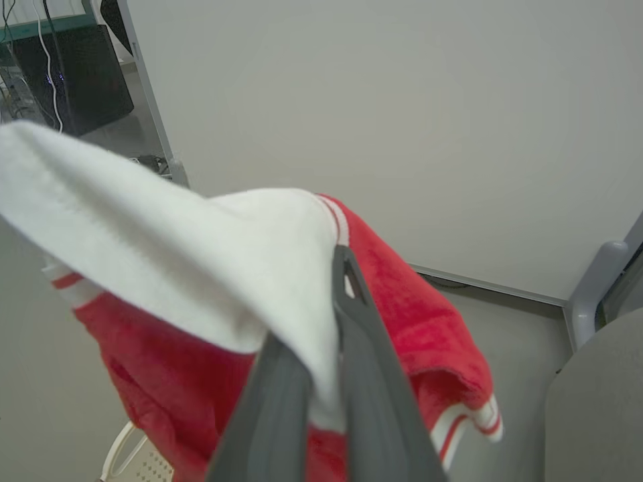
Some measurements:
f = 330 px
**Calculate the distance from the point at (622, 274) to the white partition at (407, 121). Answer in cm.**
49.3

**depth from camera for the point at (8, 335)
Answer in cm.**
73.0

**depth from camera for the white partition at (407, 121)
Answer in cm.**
55.3

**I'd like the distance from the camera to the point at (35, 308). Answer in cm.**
78.8

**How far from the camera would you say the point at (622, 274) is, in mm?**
573

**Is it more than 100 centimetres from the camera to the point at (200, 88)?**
no

